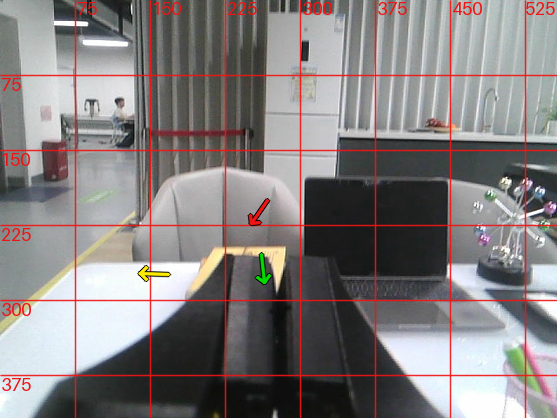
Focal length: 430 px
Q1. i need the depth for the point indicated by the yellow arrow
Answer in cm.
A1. 89.3

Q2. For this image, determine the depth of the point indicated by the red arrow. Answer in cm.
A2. 123.0

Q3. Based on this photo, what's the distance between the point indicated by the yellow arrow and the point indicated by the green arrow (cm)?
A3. 85.2

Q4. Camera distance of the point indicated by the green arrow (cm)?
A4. 10.4

